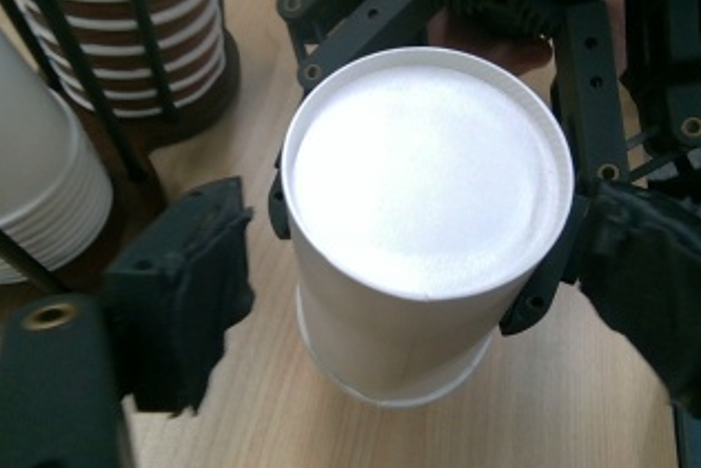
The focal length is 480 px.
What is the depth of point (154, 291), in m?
0.067
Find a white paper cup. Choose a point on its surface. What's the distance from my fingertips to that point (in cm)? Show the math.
Where the fingertips would meet: pixel (409, 229), depth ~ 11.2 cm
White paper cup: pixel (427, 163), depth ~ 8.4 cm
Forward = object depth - fingertip depth = 8.4 - 11.2 = -2.8 cm
Right of the fingertips ~ 0.0 cm
Down from the fingertips ~ -1.3 cm
Distance = sqrt(forward**2 + right**2 + down**2) = sqrt((-2.8)**2 + 0.0**2 + (-1.3)**2) = 3.1 cm
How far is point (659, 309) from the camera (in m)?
0.075
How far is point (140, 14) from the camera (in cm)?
19.2
